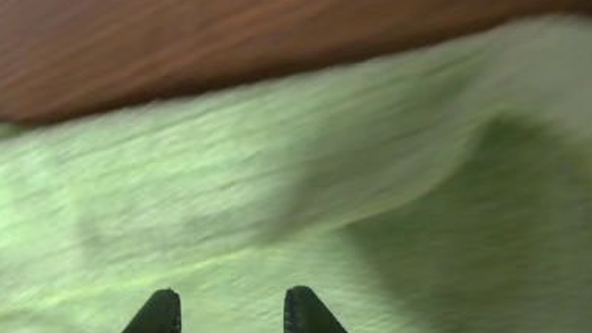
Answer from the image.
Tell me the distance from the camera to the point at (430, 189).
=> 13.0 centimetres
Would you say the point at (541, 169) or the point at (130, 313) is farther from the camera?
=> the point at (130, 313)
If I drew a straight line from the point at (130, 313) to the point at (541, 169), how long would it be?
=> 12.2 centimetres
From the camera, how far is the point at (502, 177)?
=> 12.5 centimetres
